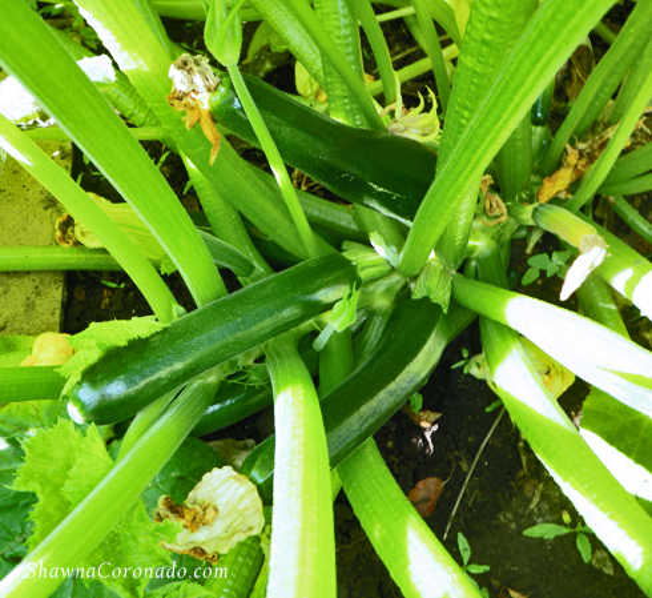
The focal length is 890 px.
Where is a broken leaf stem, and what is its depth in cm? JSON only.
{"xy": [471, 470], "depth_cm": 77.0}
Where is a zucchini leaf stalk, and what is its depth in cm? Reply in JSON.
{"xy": [298, 482], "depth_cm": 48.7}
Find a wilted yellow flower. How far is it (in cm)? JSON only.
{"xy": [214, 514], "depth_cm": 55.8}
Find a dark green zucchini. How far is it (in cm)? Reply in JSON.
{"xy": [208, 340], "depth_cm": 56.5}
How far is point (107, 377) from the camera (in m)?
0.555
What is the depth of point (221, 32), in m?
0.475
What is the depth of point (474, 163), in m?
0.497
